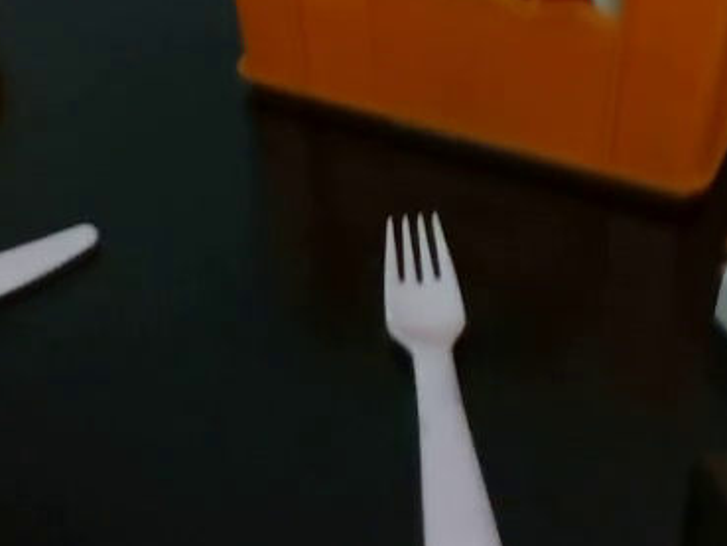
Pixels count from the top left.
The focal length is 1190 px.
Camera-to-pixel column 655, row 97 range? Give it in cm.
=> approximately 40.3 cm
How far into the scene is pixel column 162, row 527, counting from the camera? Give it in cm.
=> approximately 34.2 cm
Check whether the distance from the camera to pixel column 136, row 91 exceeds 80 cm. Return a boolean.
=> false
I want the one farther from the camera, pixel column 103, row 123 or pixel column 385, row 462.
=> pixel column 103, row 123
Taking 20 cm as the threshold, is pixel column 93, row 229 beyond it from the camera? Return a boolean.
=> true
